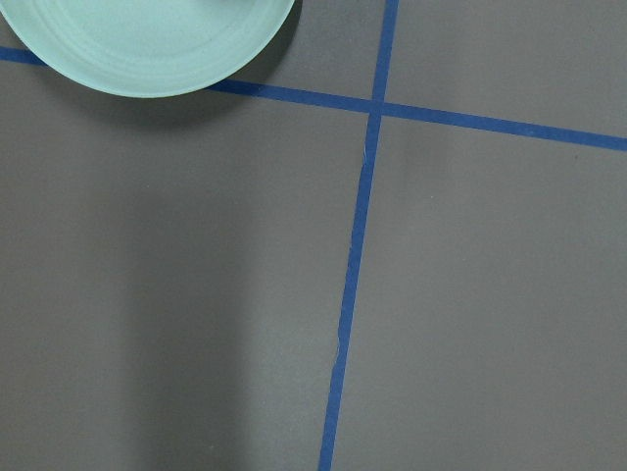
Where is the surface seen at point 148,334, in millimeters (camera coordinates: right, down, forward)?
(-134, 81, 366)

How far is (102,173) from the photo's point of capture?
35.7cm

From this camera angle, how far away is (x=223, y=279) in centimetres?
36.6

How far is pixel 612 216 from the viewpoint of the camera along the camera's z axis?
1.240ft

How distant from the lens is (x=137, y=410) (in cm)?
36.8

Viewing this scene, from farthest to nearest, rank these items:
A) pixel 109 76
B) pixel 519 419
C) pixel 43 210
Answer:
pixel 519 419
pixel 43 210
pixel 109 76

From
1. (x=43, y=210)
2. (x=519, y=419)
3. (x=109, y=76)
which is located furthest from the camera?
(x=519, y=419)

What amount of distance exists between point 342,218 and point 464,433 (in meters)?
0.209

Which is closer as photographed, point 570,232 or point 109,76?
point 109,76

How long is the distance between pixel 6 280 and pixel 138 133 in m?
0.157

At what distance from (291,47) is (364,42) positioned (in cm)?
5.9

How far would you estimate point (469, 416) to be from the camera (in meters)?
0.381

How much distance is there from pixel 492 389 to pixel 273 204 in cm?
24.0

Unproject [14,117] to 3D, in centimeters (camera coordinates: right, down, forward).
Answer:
(-23.4, -9.1, 35.2)

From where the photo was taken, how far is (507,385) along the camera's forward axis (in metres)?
0.381

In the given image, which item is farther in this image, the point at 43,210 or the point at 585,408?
the point at 585,408

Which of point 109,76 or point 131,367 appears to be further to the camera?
point 131,367

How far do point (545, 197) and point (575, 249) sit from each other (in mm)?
51

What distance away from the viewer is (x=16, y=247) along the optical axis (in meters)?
0.357

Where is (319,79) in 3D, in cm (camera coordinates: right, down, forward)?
(0.5, -12.3, 36.2)

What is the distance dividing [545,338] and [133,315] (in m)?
0.341

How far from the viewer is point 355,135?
14.37 inches

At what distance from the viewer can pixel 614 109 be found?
1.227 ft
